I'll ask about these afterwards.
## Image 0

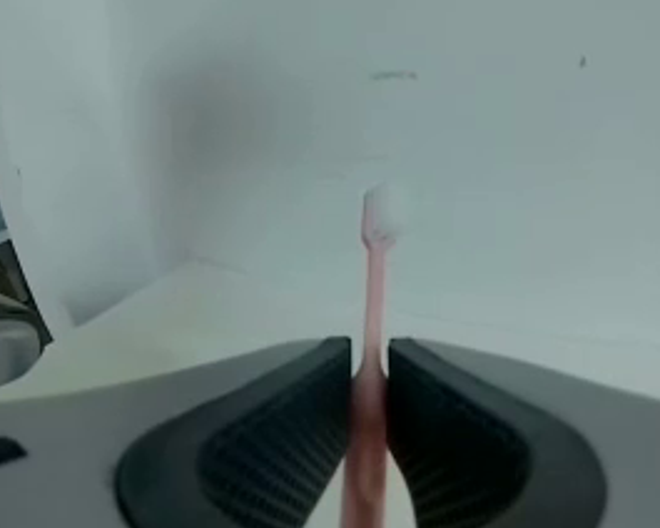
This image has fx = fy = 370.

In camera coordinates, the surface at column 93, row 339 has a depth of 501 millimetres.
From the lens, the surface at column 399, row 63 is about 307 millimetres away.
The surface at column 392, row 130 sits 351 millimetres from the camera.
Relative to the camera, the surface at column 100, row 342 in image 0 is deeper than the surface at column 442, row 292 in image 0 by 70 millimetres.
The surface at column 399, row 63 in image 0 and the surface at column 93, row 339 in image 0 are 532 millimetres apart.
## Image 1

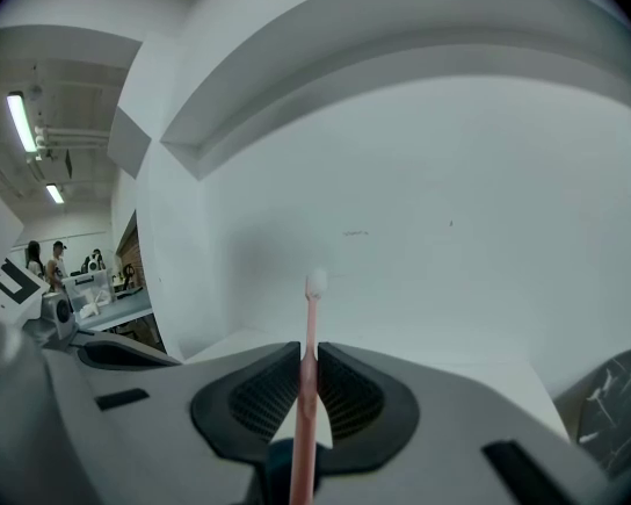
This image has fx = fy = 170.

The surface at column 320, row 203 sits 356 millimetres from the camera.
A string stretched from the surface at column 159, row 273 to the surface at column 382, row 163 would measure 658 millimetres.
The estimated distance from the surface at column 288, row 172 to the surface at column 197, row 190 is 405 millimetres.
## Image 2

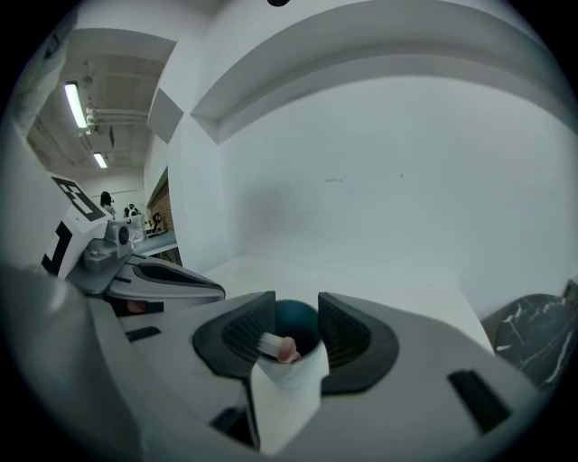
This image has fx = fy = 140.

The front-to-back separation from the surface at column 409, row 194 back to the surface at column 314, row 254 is 184 millimetres.
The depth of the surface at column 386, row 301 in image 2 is 267 millimetres.
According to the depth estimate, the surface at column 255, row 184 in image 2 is 503 millimetres from the camera.
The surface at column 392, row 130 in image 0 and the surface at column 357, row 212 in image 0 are 110 millimetres apart.
